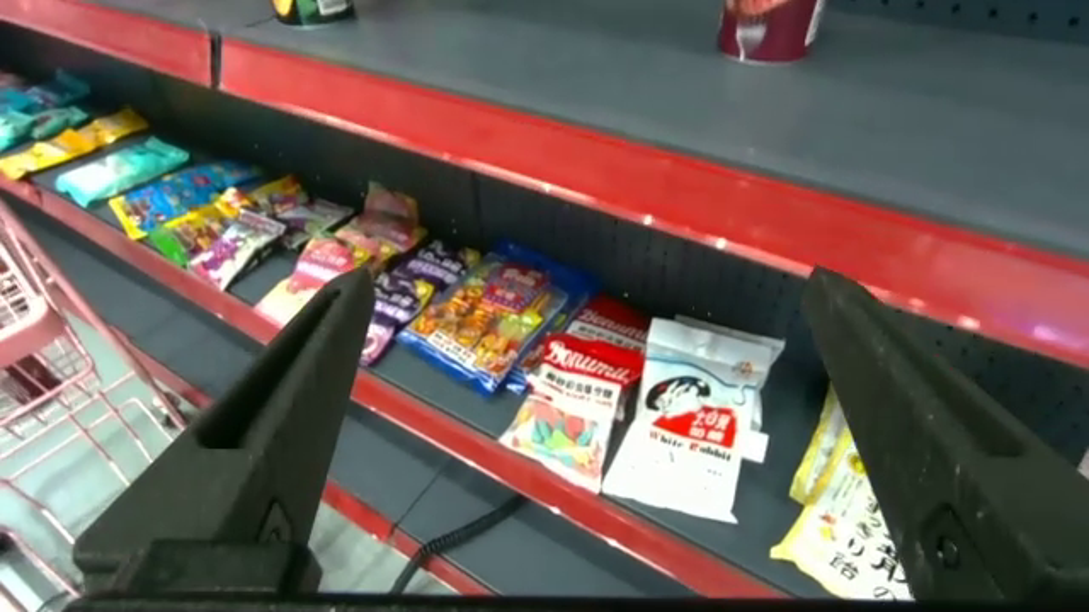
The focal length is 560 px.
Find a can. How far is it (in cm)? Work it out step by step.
Pixel: (769, 26)
Edge pixels: (720, 32), (815, 32)
Apparent size = 815 - 720 = 95 px
True size ≈ 6.2 cm
Depth = focal length · true size / apparent size = 560 · 6.2 / 95 = 36.5 cm
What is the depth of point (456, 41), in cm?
44.1
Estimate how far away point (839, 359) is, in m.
0.115
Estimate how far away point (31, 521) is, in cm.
112.3
